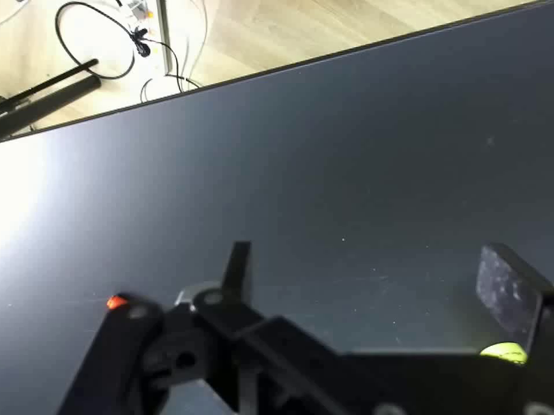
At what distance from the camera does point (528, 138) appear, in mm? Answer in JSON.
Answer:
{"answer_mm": 430}
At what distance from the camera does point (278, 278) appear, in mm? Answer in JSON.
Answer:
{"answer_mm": 554}
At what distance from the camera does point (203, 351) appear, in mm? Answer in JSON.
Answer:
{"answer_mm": 115}
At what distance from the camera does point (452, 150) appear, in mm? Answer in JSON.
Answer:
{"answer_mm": 445}
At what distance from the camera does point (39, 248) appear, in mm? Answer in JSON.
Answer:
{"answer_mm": 566}
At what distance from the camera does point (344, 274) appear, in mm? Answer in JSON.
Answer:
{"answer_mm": 541}
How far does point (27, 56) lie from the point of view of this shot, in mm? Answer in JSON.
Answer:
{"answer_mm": 1705}
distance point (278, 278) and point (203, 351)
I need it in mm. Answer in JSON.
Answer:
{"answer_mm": 443}
